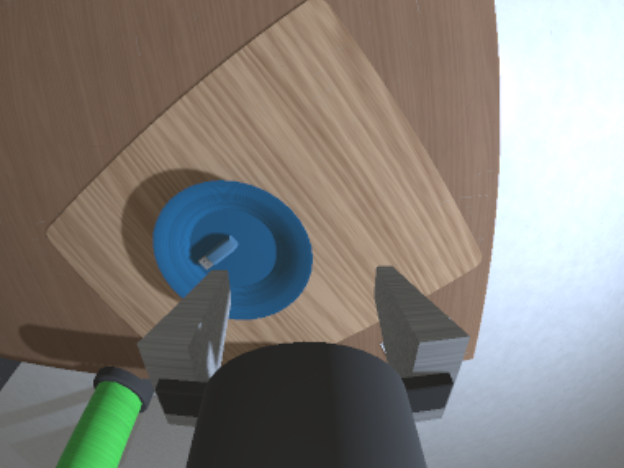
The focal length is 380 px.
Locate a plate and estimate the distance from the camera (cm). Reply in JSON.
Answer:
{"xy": [257, 254], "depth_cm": 36.1}

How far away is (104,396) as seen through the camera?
1.397 ft

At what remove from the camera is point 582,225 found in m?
1.247

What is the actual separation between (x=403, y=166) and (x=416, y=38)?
11.1cm

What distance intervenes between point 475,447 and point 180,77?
257.9 cm

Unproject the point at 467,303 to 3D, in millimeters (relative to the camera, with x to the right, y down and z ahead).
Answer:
(175, 81, 397)

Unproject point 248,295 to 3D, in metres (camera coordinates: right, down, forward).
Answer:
(-0.065, 0.064, 0.379)

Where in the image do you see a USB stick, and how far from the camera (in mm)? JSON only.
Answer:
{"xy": [218, 252], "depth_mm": 349}

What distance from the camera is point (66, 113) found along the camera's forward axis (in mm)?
297

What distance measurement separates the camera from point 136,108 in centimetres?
29.8

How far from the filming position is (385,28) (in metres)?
0.266

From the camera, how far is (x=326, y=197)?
0.336 metres

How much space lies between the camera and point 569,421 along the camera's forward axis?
77.61 inches

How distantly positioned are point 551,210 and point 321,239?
48.79 inches

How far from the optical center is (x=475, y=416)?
71.62 inches
